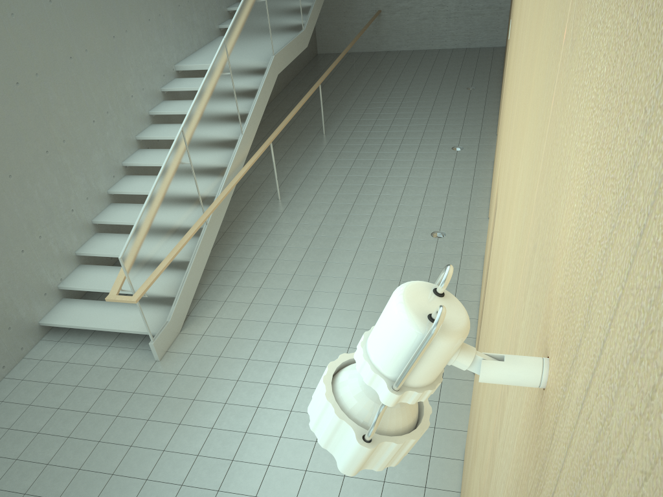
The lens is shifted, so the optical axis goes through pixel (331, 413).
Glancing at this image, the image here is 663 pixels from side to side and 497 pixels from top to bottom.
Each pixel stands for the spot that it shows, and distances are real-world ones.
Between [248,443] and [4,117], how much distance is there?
4058 millimetres

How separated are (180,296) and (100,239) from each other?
165cm

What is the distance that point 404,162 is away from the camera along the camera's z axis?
880 centimetres

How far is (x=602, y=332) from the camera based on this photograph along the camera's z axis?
0.95ft

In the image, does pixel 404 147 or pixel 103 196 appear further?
pixel 404 147

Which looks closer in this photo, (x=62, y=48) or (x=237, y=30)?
(x=62, y=48)

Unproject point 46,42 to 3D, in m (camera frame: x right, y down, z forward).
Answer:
(-2.98, -3.89, 5.77)

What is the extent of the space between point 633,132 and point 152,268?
562 centimetres

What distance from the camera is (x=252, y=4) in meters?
6.87

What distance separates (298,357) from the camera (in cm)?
553

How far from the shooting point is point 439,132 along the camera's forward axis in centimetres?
957

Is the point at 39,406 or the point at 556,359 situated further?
the point at 39,406

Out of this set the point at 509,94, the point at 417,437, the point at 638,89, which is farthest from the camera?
the point at 509,94

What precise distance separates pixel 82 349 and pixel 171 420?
1711mm

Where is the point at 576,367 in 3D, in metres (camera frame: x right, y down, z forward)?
(0.15, -0.03, 0.35)

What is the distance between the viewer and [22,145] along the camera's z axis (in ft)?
18.4

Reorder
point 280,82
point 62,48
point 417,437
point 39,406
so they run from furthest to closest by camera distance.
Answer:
1. point 280,82
2. point 62,48
3. point 39,406
4. point 417,437

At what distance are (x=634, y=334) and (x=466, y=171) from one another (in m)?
9.10

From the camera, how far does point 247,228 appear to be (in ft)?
25.0

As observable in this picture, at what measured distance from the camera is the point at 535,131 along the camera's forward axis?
911mm

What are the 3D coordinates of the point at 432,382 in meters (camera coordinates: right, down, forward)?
(0.09, -0.03, 0.49)

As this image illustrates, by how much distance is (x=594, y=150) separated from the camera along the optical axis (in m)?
0.37

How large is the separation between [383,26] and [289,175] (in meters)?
7.65
